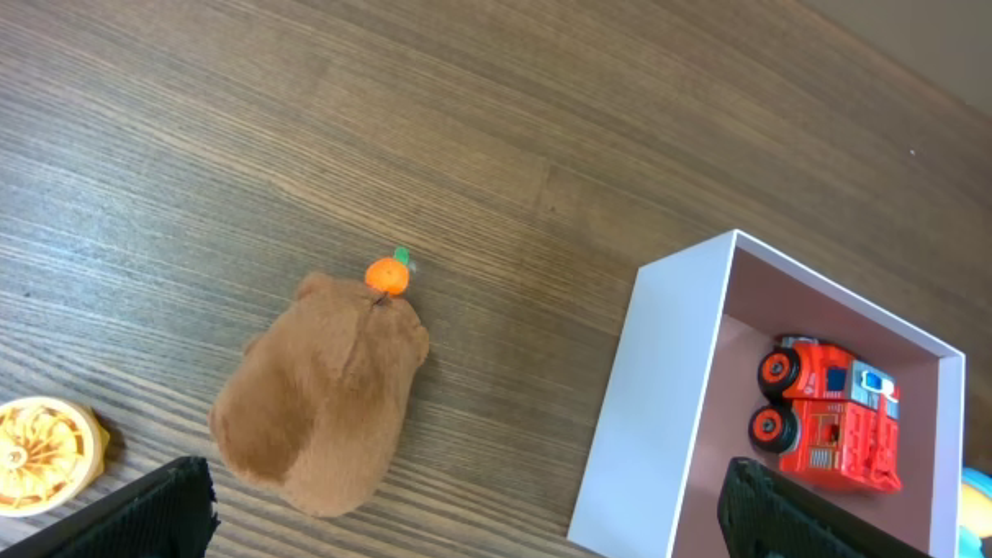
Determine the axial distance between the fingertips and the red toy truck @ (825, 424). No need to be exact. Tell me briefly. 20 cm or so.
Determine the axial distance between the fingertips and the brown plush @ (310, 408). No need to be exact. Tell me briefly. 10 cm or so.
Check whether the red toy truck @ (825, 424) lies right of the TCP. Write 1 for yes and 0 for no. 1
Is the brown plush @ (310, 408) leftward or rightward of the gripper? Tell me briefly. Left, that's it.
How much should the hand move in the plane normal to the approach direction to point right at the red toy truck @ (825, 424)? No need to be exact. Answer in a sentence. Go 23 cm to the right and 15 cm down.
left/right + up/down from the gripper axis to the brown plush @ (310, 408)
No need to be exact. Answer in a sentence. Aligning the claw with the brown plush @ (310, 408) in the tool frame takes 7 cm to the left and 7 cm down.
